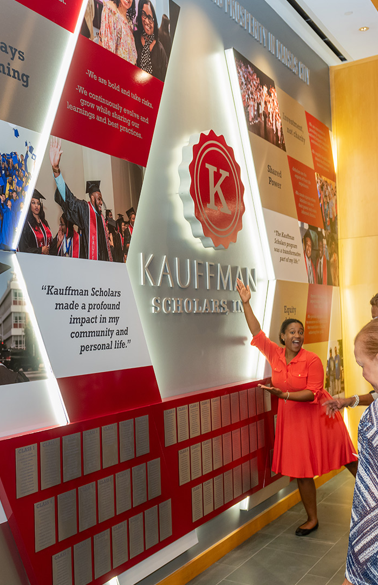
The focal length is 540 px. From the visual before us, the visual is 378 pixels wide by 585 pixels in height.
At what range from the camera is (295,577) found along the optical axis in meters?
3.34

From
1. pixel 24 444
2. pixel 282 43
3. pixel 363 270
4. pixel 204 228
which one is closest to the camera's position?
pixel 24 444

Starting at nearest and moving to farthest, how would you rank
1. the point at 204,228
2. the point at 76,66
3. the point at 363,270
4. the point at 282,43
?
the point at 76,66 < the point at 204,228 < the point at 282,43 < the point at 363,270

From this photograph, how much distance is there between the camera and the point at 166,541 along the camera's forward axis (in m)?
2.98

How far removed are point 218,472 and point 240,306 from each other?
1.23 metres

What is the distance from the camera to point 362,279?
601cm

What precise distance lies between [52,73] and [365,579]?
235 centimetres

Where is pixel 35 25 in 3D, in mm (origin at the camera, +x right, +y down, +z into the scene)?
(-686, -1192, 2425)

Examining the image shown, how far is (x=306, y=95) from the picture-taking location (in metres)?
5.56

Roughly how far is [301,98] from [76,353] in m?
3.98

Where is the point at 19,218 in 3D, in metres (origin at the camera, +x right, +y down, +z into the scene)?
(-0.73, -0.32, 2.34)

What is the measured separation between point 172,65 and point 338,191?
10.8 ft

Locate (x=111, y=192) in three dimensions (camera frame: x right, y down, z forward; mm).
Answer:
(-407, -530, 2867)

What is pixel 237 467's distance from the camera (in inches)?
147

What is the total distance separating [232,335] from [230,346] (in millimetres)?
83

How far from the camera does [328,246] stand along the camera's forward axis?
19.0 ft

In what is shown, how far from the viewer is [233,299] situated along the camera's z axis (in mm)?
4017

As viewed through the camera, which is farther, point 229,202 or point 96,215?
point 229,202

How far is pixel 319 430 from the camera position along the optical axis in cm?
391

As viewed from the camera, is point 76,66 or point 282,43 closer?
point 76,66

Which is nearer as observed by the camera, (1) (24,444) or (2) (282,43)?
(1) (24,444)

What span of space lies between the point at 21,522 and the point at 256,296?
264cm

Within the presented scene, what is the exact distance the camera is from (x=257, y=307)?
14.3 ft
